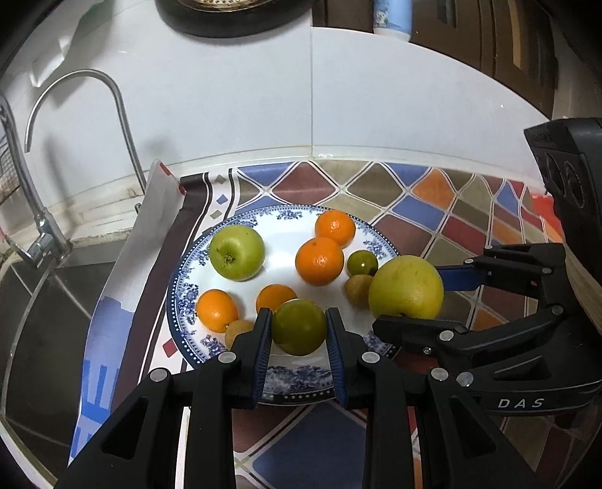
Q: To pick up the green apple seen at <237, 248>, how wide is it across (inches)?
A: 1.9 in
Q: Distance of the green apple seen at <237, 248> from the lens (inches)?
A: 7.2 in
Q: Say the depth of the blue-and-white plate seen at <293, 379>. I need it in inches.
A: 5.3 in
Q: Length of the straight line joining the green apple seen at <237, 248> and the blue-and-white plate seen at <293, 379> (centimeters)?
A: 10.9 cm
